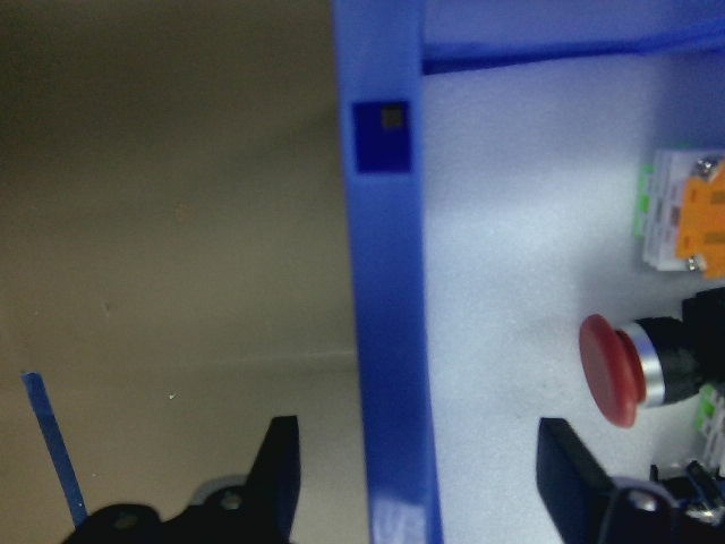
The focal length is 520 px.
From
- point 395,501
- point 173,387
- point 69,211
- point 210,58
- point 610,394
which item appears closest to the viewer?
point 395,501

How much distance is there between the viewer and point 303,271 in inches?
8.79

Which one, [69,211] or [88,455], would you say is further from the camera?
[88,455]

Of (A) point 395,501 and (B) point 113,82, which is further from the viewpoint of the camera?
(B) point 113,82

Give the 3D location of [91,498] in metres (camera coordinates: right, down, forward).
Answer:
(-0.141, 0.115, 0.266)

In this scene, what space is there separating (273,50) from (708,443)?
228 mm

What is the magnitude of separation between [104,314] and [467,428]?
16.6cm

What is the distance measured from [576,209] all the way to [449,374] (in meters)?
0.078

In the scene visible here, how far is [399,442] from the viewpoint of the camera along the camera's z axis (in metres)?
0.088

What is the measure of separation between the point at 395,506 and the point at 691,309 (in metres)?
0.136

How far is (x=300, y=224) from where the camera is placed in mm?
217

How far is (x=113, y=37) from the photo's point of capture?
0.656 feet

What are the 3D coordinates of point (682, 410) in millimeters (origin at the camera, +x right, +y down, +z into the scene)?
(125, 55, 207)

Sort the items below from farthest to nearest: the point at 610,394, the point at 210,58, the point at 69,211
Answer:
the point at 69,211 → the point at 210,58 → the point at 610,394

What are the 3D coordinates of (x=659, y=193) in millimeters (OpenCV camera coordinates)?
(91, -25, 162)

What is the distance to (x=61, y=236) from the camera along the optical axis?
0.740 ft

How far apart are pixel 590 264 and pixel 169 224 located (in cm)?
16.7

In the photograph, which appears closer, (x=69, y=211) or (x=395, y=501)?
(x=395, y=501)

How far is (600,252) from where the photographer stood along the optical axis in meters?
0.185

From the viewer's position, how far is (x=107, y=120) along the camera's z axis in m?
0.210

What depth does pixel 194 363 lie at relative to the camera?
9.43 inches

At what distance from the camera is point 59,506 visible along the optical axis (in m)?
0.269

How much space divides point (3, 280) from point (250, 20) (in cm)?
15.8
